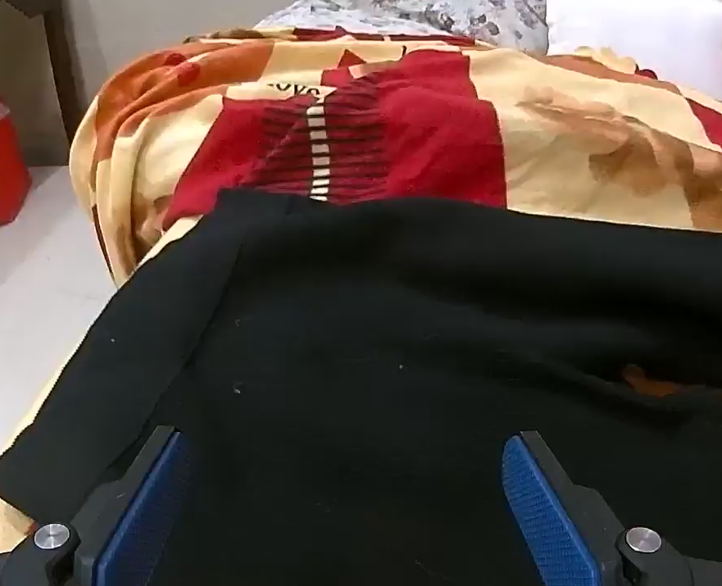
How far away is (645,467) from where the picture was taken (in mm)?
165

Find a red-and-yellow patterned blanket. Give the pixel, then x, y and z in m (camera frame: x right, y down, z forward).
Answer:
[637,146], at (0.191, -0.103, 0.302)

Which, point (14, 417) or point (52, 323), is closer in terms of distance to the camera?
point (14, 417)

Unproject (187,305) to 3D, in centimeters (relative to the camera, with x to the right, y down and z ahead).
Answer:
(-8.8, 0.6, 24.6)

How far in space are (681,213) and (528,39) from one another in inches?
23.80

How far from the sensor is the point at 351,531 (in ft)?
0.540

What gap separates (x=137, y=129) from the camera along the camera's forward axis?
449 millimetres

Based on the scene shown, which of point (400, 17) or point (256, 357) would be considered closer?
point (256, 357)

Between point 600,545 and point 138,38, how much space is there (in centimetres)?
165.1

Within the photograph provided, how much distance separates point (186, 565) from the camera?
15.4 cm

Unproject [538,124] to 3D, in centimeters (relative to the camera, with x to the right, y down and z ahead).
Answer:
(12.1, -11.5, 31.7)

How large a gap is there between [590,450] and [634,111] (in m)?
0.364

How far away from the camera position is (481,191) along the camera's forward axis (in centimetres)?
32.9

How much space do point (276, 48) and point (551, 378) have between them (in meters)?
0.512

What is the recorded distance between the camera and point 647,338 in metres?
0.216

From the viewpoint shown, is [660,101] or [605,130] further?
[660,101]

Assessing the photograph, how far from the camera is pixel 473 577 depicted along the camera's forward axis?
149 mm

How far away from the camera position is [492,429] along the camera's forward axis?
0.184 metres
